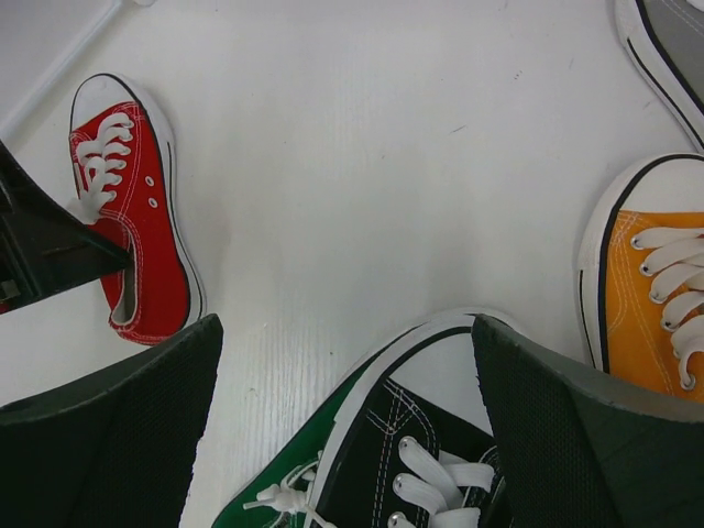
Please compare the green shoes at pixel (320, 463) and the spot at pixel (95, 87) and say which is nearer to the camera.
The green shoes at pixel (320, 463), it seems.
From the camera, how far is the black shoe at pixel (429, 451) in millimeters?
The depth is 200 mm.
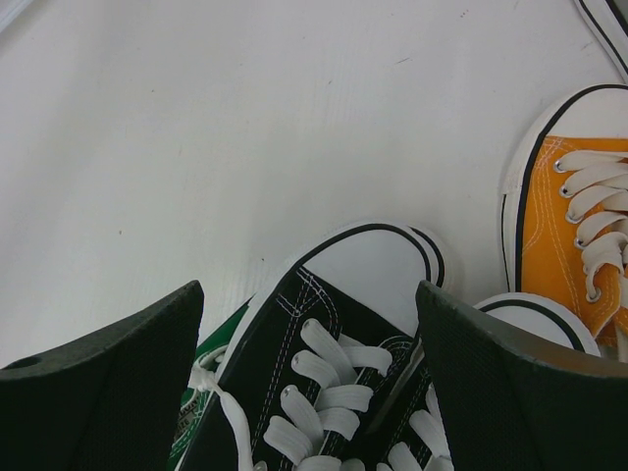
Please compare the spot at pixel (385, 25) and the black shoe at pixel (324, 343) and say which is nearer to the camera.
The black shoe at pixel (324, 343), it seems.
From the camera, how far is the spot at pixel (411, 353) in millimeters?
The depth is 199 mm.
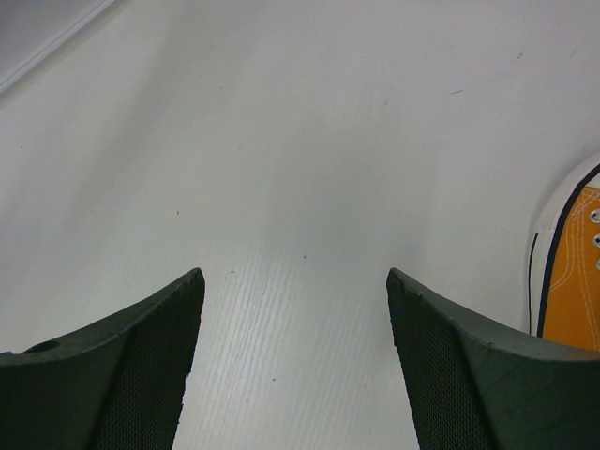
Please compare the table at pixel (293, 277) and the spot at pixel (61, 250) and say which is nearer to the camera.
The table at pixel (293, 277), it seems.
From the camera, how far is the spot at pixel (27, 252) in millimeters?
The depth is 384 mm.
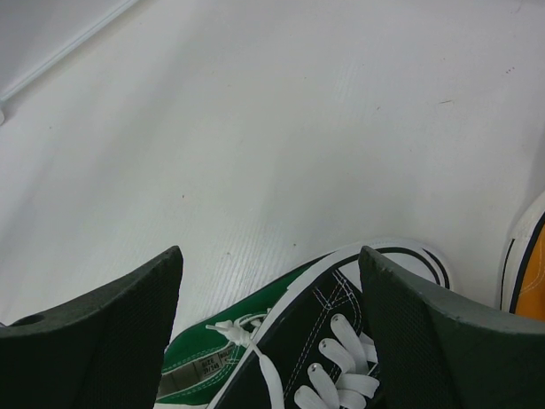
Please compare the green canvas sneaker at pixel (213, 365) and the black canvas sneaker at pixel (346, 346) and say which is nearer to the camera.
The black canvas sneaker, it seems.
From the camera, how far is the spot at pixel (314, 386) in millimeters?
The depth is 189 mm.
